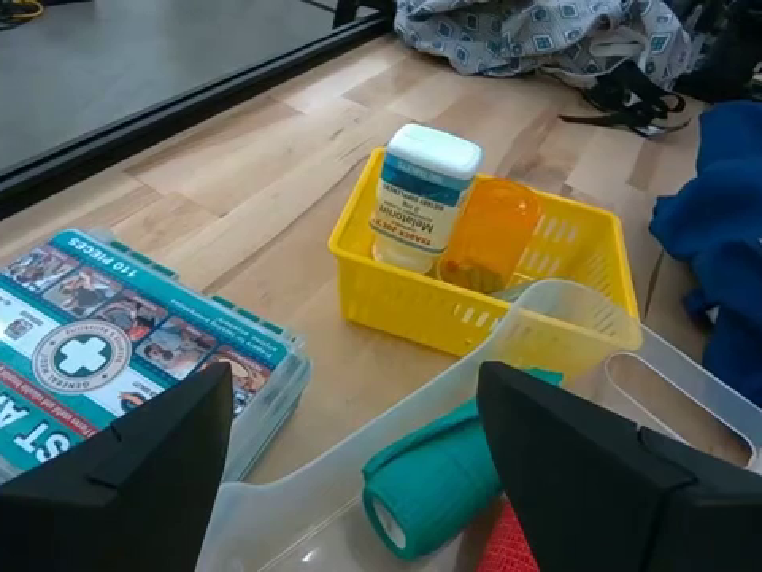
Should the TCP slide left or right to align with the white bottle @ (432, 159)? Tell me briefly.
Right, I think.
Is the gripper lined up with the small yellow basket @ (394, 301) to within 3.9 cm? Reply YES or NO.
NO
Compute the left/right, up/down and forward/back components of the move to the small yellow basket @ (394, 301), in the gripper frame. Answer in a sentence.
Move the gripper 3.1 cm right, 3.9 cm down and 14.8 cm forward.
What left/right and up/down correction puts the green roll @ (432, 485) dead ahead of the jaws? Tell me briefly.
Approximately 3.6 cm right and 8.3 cm down.
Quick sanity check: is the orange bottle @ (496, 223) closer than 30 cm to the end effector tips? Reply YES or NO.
YES
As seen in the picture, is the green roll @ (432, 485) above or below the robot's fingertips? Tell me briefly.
The green roll @ (432, 485) appears below the robot's fingertips in the picture.
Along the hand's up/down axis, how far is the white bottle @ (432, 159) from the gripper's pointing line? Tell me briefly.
Shift 2.9 cm up to line up.
